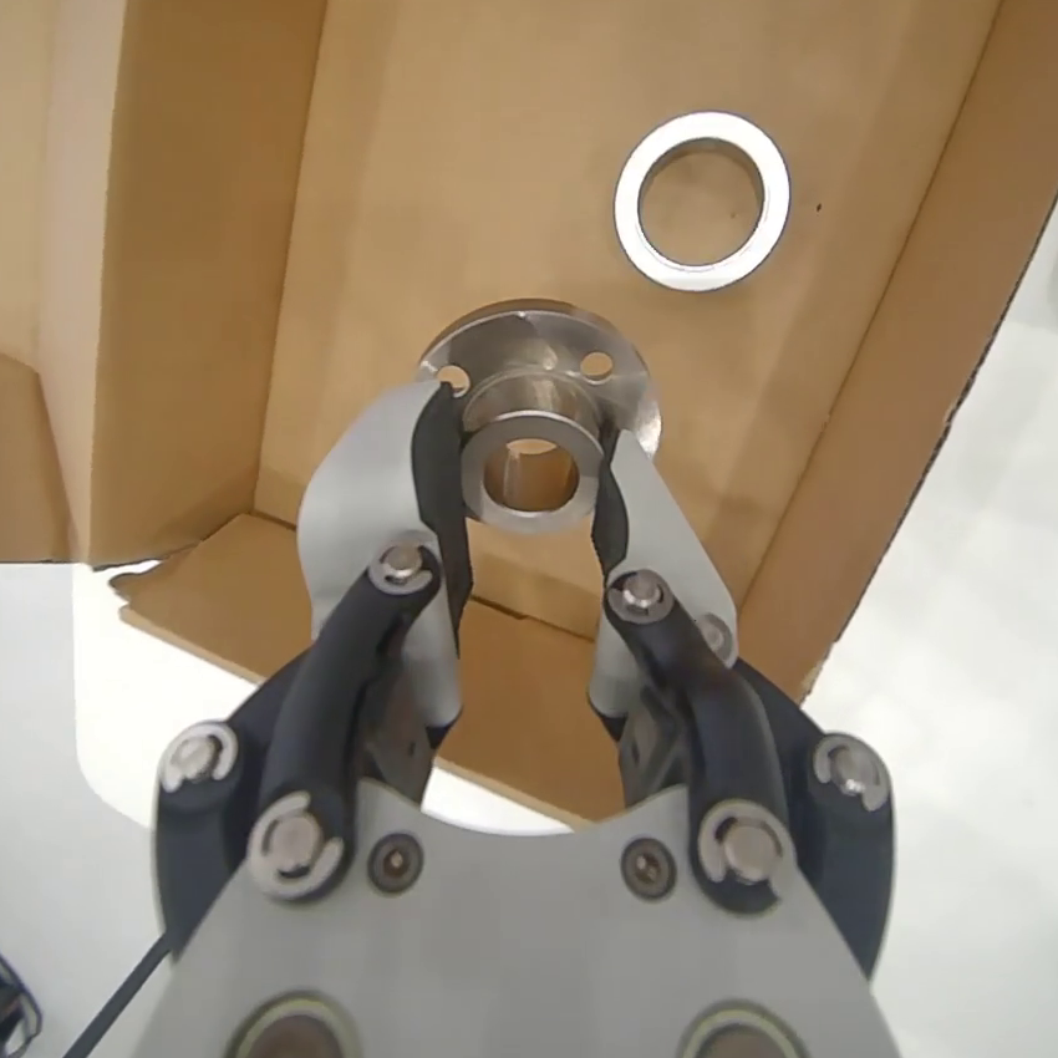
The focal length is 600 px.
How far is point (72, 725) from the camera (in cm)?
150.2
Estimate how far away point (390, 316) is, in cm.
22.2
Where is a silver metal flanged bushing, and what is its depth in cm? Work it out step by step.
Position in the image: (692, 132)
Edges: (702, 111), (702, 290)
Apparent size = 290 - 111 = 179 px
Actual size: about 5.0 cm
Depth = focal length * actual size / apparent size = 600 * 5.0 / 179 = 16.8 cm
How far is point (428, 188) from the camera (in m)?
0.206
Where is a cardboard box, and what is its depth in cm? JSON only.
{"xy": [321, 72], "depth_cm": 20.6}
